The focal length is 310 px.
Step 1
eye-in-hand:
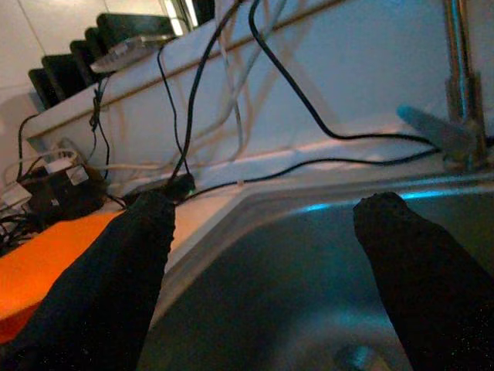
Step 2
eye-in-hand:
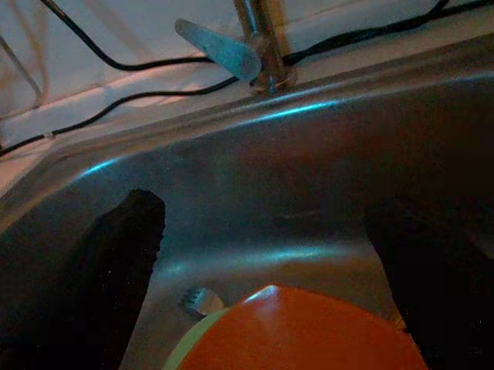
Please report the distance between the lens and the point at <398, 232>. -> Somewhere near 0.081 m.
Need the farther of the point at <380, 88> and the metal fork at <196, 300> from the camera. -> The metal fork at <196, 300> lies farther out.
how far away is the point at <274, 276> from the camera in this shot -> I'd estimate 0.338 m.
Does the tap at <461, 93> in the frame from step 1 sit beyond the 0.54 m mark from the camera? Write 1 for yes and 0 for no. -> 0
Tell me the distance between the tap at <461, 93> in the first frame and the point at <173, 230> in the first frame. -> 0.312 m
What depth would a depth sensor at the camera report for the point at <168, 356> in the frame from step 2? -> 0.306 m, roughly.
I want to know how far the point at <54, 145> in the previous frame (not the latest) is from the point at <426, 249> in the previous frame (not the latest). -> Roughly 0.854 m.
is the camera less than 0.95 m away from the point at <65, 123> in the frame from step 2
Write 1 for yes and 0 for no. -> 1
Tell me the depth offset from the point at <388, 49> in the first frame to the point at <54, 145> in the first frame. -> By about 0.405 m.
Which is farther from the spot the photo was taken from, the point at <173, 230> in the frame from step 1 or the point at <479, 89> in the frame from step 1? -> I'd go with the point at <479, 89> in the frame from step 1.
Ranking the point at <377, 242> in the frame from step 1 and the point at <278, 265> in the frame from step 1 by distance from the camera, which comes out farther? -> The point at <278, 265> in the frame from step 1 is farther.
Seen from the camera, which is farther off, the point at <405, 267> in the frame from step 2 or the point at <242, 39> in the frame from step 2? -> My answer is the point at <242, 39> in the frame from step 2.
